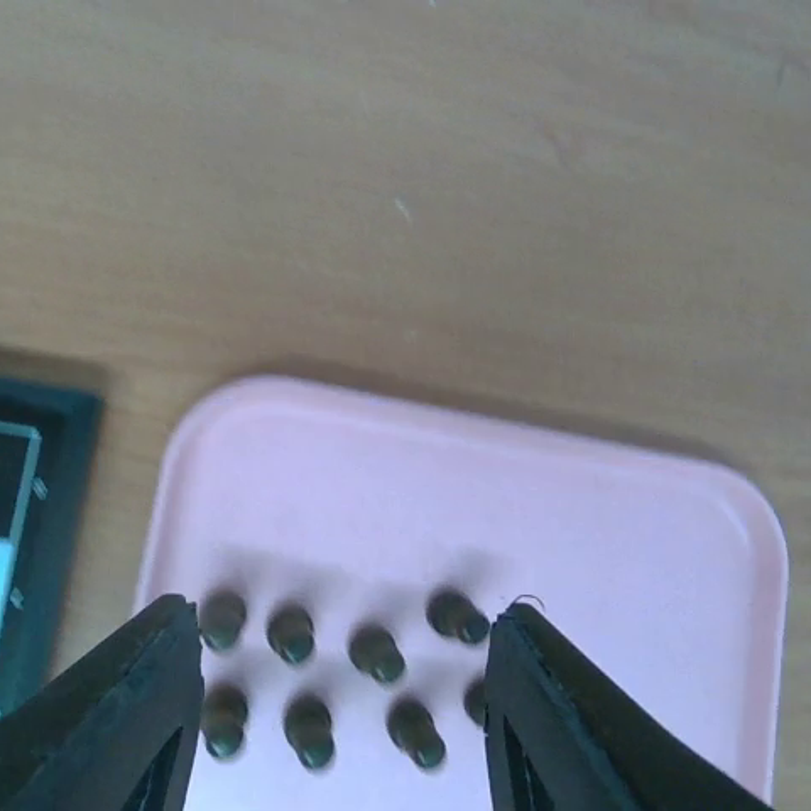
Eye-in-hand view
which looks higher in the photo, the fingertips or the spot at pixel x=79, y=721 the fingertips
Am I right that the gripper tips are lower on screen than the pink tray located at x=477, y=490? yes
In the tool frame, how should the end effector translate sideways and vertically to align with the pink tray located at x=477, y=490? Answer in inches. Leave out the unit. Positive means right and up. [1.7, -2.2]
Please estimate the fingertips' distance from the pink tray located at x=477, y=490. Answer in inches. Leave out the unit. 5.6
